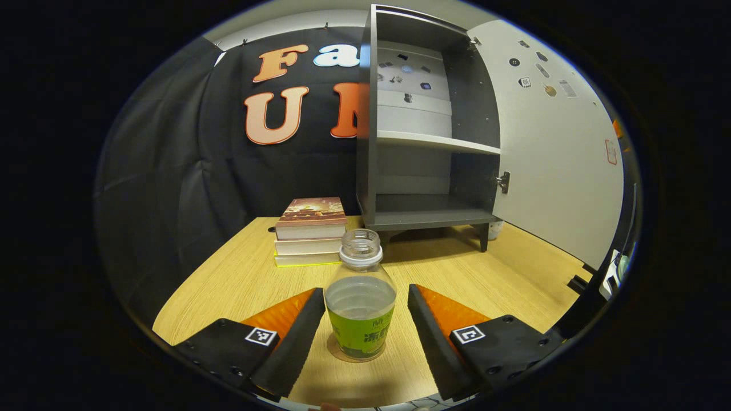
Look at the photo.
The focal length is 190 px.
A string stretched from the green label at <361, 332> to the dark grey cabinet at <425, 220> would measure 315 millimeters.
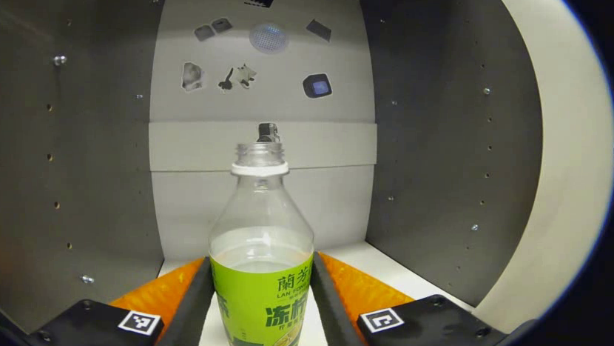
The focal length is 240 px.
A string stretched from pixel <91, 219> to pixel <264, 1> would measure 418 millimeters.
